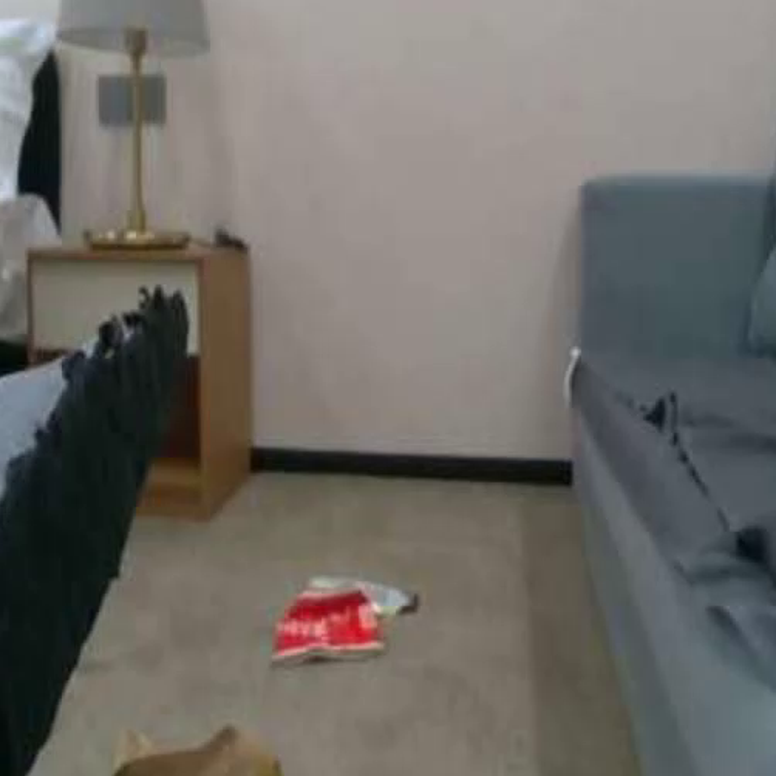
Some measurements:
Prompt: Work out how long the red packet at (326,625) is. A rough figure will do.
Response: ~162 mm

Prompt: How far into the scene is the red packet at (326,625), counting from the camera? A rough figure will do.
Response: ~1187 mm

